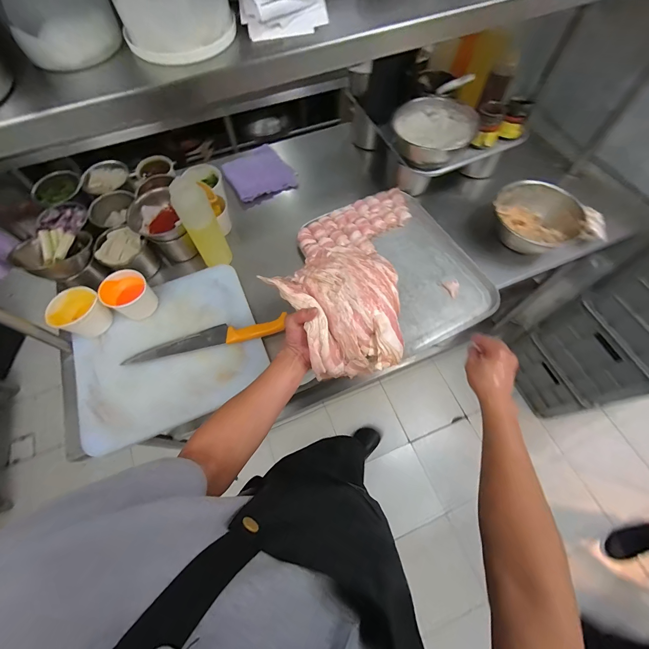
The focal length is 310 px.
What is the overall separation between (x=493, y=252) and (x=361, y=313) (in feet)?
1.787

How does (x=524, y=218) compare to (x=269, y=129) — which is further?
(x=269, y=129)

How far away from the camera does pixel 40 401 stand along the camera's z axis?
4.719 ft

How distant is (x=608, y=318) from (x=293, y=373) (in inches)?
39.73

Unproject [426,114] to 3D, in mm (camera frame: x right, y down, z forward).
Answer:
(261, -537, 782)

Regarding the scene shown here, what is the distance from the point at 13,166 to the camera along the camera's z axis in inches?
51.95

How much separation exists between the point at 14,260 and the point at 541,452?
6.016 ft

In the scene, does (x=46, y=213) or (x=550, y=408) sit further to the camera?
(x=550, y=408)

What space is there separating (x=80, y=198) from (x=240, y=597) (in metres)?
0.964

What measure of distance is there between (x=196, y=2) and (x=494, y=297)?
70.2 centimetres

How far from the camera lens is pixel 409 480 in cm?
130.2

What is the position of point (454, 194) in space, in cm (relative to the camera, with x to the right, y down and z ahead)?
(40.2, -40.2, 94.6)

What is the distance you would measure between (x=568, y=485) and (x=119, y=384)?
161.9cm

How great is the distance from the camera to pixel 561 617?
27.6cm

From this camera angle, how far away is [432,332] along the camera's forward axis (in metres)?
0.687

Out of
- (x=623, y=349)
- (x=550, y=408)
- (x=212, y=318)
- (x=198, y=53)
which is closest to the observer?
(x=198, y=53)

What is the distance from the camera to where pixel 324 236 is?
792 mm

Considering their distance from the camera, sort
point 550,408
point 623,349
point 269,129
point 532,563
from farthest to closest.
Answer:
point 269,129 > point 550,408 > point 623,349 > point 532,563

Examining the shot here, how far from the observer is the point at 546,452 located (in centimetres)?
127.9

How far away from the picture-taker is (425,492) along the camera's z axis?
126.5cm

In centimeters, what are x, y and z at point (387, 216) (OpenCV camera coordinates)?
(16.6, -28.6, 81.1)

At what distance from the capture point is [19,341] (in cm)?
144.8

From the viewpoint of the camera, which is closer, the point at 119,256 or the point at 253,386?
the point at 253,386
